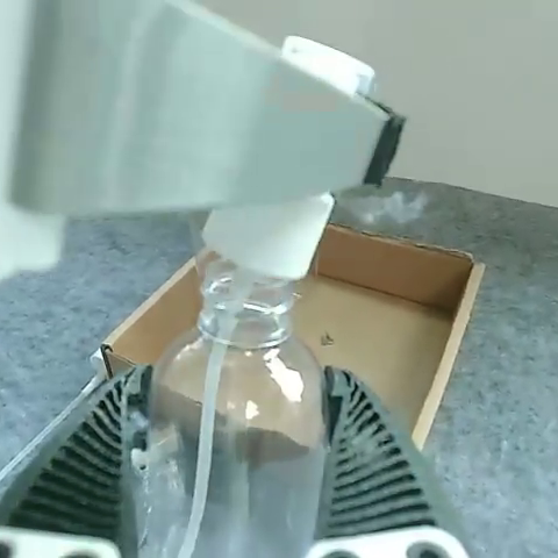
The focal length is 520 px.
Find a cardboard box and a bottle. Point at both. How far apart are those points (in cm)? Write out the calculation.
Cardboard box: at (381, 310), depth ≈ 32.8 cm
Bottle: at (240, 378), depth ≈ 10.7 cm
Offset across the image ≈ 8.2 cm
Depth offset = 32.8 − 10.7 = 22.1 cm
Total distance = √(offset across the image² + depth offset²) = √(8.2² + 22.1²) = 23.6 cm
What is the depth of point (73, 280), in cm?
36.6
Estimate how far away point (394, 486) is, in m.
0.086
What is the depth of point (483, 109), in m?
0.409
